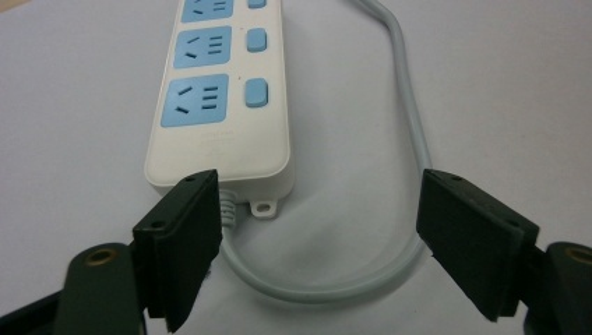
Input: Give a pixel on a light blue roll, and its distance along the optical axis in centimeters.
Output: The camera can't see the light blue roll from here.
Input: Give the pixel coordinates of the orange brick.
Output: I can't see the orange brick here.
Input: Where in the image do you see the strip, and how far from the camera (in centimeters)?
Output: x=224, y=105, 15.7 centimeters
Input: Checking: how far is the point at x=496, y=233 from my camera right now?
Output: Roughly 6.8 centimeters.
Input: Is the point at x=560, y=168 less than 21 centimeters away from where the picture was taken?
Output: yes
